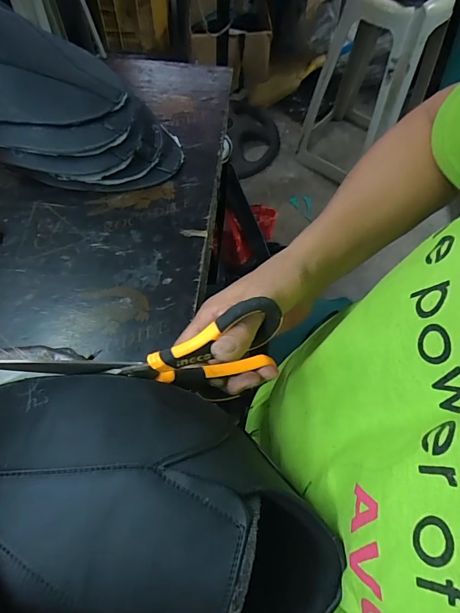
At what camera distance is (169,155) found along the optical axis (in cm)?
50.2

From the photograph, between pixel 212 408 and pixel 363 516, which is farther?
pixel 212 408

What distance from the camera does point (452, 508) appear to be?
168mm

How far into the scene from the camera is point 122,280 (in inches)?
16.04

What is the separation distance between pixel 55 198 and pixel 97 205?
5.5cm

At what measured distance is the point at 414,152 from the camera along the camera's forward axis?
33.1cm

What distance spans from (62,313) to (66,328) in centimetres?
1.8

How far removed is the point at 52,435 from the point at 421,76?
4.836ft

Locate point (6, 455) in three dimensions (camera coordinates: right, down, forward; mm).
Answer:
(-128, 86, 206)

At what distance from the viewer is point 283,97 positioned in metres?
1.73

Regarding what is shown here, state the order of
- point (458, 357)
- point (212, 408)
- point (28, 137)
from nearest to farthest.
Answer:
point (458, 357), point (212, 408), point (28, 137)

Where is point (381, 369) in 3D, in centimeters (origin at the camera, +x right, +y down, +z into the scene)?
(9.0, 4.0, 22.9)

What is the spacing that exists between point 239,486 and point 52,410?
11.9 cm

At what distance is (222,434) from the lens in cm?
24.2

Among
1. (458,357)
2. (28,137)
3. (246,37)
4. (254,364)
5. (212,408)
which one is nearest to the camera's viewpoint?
(458,357)

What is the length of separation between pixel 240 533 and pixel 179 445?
5.8cm

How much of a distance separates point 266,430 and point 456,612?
208 mm

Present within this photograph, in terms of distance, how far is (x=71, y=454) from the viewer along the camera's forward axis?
0.21m

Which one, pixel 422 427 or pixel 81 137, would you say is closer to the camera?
pixel 422 427

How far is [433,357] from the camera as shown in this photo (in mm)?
201

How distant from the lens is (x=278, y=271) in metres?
0.28

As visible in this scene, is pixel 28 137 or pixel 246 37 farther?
pixel 246 37

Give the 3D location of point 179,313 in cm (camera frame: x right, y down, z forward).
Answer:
(-5.3, 1.0, 38.7)
